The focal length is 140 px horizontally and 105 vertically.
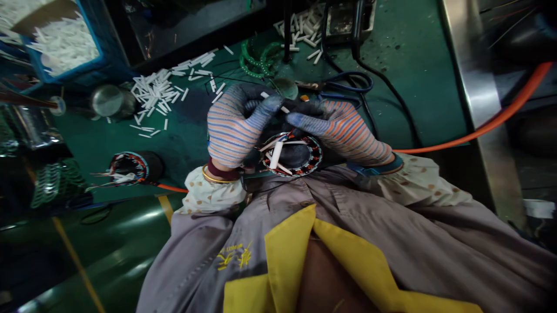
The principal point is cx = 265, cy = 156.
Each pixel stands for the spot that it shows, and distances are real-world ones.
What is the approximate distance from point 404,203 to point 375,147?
0.154 metres

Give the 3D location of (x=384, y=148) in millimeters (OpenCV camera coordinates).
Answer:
(161, -14, 187)

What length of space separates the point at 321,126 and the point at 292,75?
21.0 cm

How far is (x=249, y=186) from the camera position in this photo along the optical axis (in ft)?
1.632

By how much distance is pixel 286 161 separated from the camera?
0.321 meters

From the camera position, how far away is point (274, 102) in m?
0.151

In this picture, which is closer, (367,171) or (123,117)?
(367,171)

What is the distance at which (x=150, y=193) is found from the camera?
0.434m

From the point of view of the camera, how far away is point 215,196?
22.9cm

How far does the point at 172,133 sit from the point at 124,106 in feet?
0.487

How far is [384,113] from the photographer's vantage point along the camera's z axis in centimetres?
26.9

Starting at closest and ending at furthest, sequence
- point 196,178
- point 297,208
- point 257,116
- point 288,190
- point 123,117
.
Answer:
point 257,116
point 297,208
point 196,178
point 288,190
point 123,117

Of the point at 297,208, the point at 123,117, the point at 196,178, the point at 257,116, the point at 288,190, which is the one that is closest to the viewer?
the point at 257,116

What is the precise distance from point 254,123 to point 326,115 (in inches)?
3.92

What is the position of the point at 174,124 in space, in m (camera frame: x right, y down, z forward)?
(-0.249, -0.114, 0.371)

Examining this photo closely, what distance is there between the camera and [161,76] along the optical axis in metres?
0.340

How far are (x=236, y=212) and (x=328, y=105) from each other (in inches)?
12.54

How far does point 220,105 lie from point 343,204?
242mm

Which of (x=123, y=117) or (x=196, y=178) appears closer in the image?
(x=196, y=178)

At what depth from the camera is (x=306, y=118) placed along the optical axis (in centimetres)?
17.6

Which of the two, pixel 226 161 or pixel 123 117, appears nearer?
pixel 226 161

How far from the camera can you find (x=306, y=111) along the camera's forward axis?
0.184 meters

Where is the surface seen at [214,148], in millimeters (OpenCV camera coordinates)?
(-65, -14, 174)
